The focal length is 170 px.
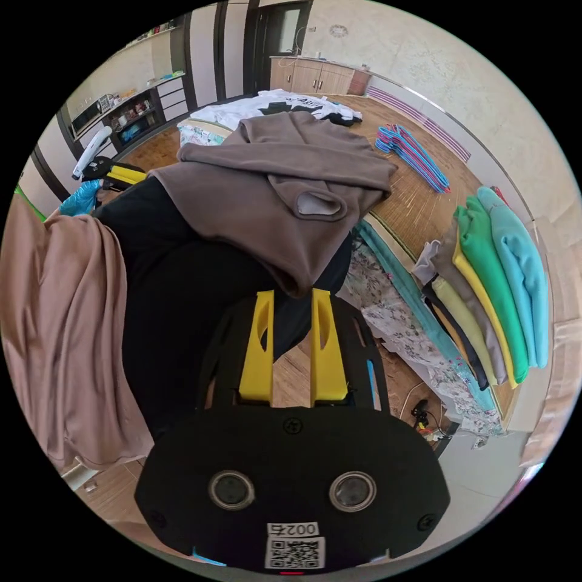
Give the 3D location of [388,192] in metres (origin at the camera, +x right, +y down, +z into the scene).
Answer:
(0.240, -0.254, 0.341)

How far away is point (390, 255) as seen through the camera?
0.34 meters

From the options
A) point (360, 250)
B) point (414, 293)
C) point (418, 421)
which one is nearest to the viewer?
point (414, 293)

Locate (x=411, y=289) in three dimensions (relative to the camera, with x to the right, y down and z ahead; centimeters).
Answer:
(27.8, -1.0, 34.3)

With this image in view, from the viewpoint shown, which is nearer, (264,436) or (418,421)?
(264,436)

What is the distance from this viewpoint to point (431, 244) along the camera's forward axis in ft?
1.02

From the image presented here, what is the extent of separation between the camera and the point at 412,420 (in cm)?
71.4

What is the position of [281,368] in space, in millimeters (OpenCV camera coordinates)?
(-55, 360, 767)

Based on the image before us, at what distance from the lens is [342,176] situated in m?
0.32

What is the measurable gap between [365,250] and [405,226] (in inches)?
4.98

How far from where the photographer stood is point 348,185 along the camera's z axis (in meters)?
0.33

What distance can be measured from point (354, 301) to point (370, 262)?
0.21 meters

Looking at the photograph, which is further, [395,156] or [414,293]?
[395,156]

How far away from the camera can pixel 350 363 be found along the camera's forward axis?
0.230ft

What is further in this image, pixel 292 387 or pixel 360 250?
pixel 292 387

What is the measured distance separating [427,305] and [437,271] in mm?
122

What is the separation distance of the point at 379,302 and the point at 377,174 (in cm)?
35.9

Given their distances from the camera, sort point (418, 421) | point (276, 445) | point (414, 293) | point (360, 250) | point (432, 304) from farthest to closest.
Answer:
point (418, 421) → point (360, 250) → point (414, 293) → point (432, 304) → point (276, 445)

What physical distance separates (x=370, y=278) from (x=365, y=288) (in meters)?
0.06

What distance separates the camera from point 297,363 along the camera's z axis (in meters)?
0.79

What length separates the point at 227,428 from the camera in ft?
0.14

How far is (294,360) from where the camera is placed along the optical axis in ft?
2.58

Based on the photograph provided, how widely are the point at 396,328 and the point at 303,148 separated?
0.60m
